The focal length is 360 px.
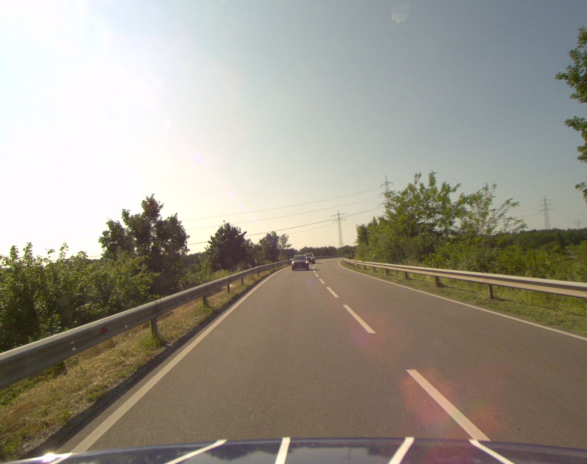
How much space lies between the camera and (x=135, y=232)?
72.3 feet

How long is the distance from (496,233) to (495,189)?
7.30 ft

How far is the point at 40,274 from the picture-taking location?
1012 centimetres

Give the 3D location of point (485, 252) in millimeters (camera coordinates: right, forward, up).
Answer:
(9595, 18443, -1070)

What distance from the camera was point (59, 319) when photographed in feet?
31.6

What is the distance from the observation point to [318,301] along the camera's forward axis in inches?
488

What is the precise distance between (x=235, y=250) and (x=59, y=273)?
28703mm

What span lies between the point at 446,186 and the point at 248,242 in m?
25.8

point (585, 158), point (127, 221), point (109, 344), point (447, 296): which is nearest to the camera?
point (109, 344)

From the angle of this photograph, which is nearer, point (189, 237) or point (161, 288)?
point (161, 288)

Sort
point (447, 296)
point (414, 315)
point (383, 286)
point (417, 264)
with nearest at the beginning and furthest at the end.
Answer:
point (414, 315)
point (447, 296)
point (383, 286)
point (417, 264)

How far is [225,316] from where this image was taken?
985cm

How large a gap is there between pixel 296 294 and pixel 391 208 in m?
18.4

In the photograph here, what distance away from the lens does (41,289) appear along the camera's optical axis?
10.2 meters

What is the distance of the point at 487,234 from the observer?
17822 millimetres

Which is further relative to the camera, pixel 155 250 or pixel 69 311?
pixel 155 250

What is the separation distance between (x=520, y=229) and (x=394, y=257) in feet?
38.8

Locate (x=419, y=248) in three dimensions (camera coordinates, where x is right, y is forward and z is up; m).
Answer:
(8.19, 23.96, -1.10)

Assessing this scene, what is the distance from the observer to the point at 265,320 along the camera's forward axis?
360 inches

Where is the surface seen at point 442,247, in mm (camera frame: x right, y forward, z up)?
(9599, 23827, -1055)

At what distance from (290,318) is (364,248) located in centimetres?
4202

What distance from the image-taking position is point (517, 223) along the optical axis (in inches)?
729

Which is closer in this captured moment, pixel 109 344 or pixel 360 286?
pixel 109 344
